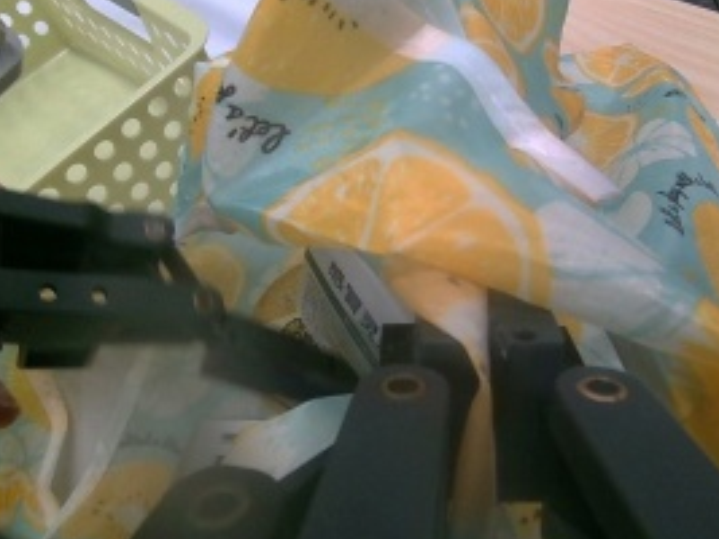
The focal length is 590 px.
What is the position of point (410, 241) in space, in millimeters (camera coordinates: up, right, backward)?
(4, 8, -89)

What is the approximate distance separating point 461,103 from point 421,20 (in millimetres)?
21

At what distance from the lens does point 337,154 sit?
0.099 meters

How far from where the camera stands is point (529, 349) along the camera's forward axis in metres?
0.076

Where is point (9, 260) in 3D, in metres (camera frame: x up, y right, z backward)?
(0.002, -0.068, -0.121)

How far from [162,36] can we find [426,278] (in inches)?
10.23

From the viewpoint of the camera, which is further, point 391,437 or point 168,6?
point 168,6

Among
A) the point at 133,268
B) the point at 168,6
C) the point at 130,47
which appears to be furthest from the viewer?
the point at 130,47

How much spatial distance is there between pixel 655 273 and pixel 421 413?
0.047m

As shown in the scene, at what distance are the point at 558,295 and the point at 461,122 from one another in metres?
0.032

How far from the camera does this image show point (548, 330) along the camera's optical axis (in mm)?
80

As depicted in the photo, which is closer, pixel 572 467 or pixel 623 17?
pixel 572 467

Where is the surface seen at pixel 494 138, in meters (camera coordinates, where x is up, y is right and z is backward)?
(0.022, 0.023, -0.096)

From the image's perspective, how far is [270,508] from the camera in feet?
0.186

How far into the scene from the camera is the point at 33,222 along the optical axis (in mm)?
115

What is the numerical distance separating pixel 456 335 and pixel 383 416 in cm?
2.3

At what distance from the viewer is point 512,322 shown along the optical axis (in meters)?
0.082

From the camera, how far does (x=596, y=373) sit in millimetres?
70

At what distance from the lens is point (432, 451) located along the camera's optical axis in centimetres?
5.9

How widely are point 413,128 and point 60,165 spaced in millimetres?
198

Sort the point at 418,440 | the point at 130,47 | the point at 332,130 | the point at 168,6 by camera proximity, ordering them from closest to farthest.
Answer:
the point at 418,440, the point at 332,130, the point at 168,6, the point at 130,47

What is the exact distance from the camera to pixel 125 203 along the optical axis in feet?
0.925

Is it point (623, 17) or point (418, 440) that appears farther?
point (623, 17)
